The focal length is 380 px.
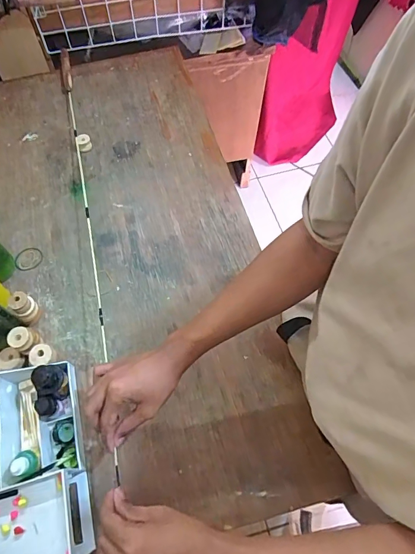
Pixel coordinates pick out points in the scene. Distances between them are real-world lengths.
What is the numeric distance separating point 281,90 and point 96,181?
115.7cm

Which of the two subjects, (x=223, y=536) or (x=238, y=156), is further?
(x=238, y=156)

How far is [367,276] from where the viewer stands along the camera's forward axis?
0.318m

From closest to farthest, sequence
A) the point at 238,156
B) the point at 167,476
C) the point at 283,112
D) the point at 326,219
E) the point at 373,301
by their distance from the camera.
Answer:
the point at 373,301 < the point at 326,219 < the point at 167,476 < the point at 238,156 < the point at 283,112

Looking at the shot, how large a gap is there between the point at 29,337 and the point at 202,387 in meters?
0.266

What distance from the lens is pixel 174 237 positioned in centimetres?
68.4

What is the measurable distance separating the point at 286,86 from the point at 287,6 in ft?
2.450

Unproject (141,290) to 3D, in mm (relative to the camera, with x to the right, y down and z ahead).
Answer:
(-114, 21, 645)

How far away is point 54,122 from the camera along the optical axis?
31.35 inches

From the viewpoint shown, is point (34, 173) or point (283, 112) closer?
point (34, 173)

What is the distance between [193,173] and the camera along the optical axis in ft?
2.451

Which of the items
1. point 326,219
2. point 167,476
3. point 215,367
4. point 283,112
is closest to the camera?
point 326,219

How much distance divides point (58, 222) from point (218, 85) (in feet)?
2.395

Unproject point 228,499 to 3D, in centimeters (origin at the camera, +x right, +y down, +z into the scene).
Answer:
(2.5, 28.2, 52.2)

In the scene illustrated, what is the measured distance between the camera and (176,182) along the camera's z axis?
73.6 centimetres

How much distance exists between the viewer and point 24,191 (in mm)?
718

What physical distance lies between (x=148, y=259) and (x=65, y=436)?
0.298 metres

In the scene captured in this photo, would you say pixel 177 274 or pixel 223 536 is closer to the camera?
pixel 223 536

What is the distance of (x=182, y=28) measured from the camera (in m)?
1.079

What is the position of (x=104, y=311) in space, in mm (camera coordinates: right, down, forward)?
(-169, 55, 618)

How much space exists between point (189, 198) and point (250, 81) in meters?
0.671

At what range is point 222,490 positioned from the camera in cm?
52.5

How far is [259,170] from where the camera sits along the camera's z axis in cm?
165.1
